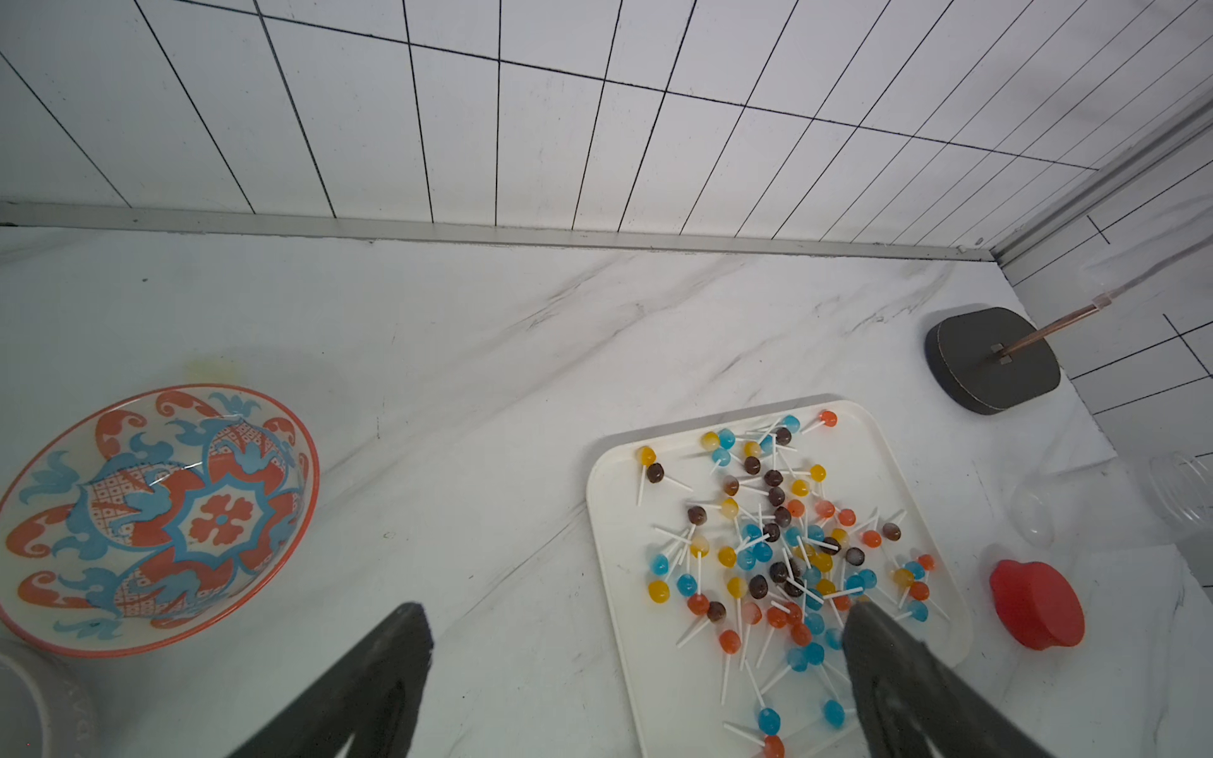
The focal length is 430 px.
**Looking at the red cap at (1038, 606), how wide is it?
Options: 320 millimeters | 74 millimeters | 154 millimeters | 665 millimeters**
74 millimeters

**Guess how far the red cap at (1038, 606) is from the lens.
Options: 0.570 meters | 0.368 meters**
0.368 meters

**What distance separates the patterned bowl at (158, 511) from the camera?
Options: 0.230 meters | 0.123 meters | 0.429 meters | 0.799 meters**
0.230 meters

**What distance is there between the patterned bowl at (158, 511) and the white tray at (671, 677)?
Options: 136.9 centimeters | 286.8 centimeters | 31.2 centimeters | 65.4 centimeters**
31.2 centimeters

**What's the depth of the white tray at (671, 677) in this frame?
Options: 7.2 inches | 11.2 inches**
11.2 inches

